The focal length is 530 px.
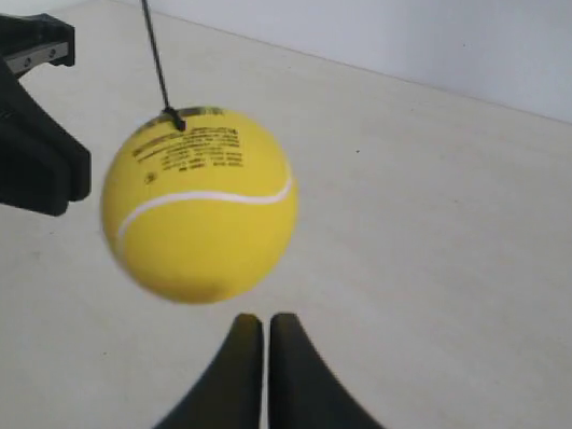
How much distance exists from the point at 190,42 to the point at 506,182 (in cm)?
47.9

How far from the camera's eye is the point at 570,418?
235 millimetres

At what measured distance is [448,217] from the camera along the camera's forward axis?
359mm

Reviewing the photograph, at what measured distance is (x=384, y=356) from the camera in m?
0.27

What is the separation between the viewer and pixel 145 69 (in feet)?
2.08

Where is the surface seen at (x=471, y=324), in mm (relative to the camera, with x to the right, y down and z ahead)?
(96, 57, 281)

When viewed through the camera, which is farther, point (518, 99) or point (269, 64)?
point (269, 64)

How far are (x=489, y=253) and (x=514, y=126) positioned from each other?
179mm

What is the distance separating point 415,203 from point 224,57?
373mm

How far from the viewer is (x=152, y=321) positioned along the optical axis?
0.30 meters

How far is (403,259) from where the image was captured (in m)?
0.33

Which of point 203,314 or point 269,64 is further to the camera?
point 269,64

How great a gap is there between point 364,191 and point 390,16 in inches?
9.07

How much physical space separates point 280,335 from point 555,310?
0.23 meters

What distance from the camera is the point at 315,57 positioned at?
2.066 ft

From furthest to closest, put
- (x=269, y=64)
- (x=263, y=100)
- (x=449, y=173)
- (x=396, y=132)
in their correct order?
(x=269, y=64), (x=263, y=100), (x=396, y=132), (x=449, y=173)

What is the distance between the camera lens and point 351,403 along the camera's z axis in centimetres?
8.1

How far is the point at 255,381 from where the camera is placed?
0.09 m

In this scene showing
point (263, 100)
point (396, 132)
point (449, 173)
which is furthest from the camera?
point (263, 100)

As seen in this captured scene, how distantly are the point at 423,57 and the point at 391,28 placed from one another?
4.5cm

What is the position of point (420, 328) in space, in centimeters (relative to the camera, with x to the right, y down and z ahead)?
(7.0, 5.9, 28.2)

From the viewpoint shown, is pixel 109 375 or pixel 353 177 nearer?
pixel 109 375

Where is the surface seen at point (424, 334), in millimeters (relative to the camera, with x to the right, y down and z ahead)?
(72, 62, 278)
